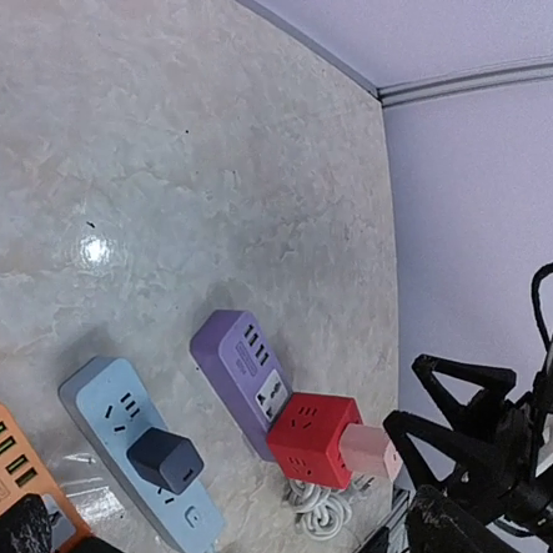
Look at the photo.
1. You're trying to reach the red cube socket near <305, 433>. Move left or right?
right
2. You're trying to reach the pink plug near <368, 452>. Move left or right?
right
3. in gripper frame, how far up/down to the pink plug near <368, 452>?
down 15.3 cm
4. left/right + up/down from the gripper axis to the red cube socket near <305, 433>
right 6.6 cm, then down 15.8 cm
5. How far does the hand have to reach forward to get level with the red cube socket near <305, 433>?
19.5 cm
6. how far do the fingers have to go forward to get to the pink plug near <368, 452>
16.5 cm
